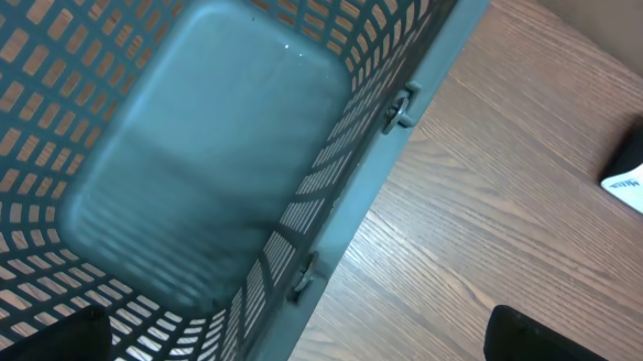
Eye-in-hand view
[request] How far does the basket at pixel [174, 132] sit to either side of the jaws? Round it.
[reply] Left: 15 cm.
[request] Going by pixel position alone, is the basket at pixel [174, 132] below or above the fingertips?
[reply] Above.
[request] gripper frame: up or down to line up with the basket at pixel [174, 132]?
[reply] Down.
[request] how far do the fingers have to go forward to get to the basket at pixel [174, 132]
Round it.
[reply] About 36 cm.
